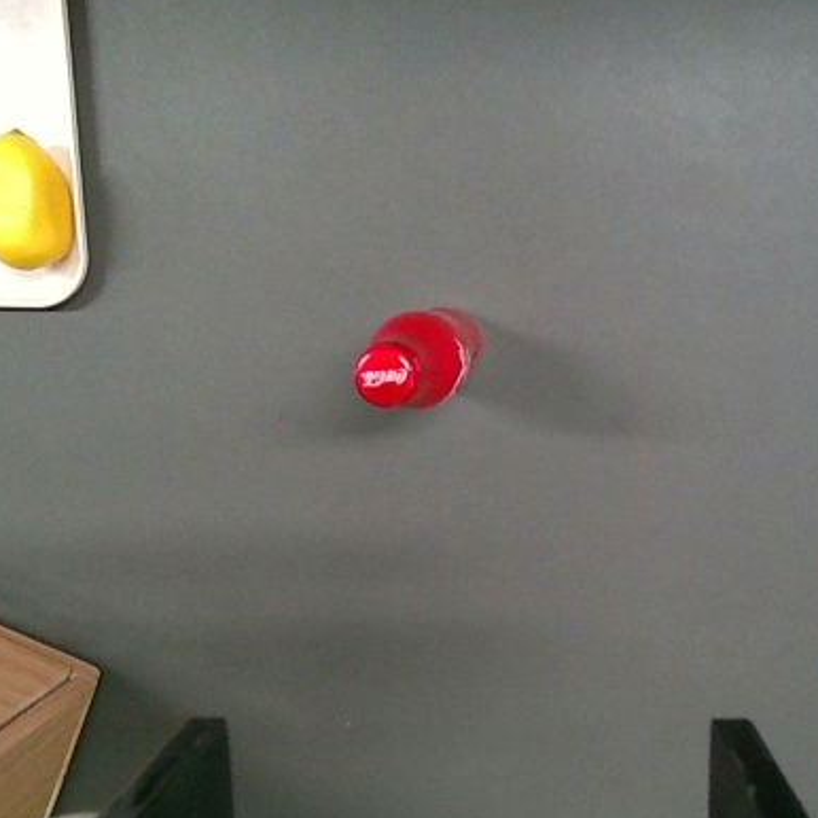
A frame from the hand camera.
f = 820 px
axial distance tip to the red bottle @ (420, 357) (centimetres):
22.5
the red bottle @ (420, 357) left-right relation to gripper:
left
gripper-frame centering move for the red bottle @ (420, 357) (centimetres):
left by 3.3, up by 6.9
